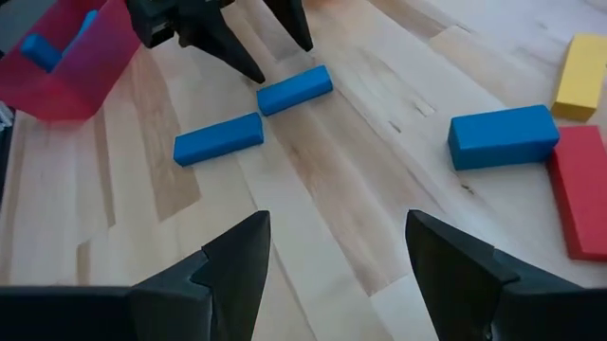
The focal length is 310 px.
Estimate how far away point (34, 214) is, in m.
0.332
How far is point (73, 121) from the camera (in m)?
0.402
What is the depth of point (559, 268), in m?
0.184
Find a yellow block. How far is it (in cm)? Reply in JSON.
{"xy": [579, 93], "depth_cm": 22.1}
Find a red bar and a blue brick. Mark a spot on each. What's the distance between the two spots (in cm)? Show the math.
Red bar: pixel (579, 159), depth ≈ 19.8 cm
Blue brick: pixel (503, 137), depth ≈ 20.4 cm
Gap in the image plane ≈ 4.8 cm
Depth gap = 20.4 - 19.8 = 0.6 cm
Total distance = sqrt(gap in the image plane^2 + depth gap^2) = sqrt(4.8^2 + 0.6^2) = 4.8 cm
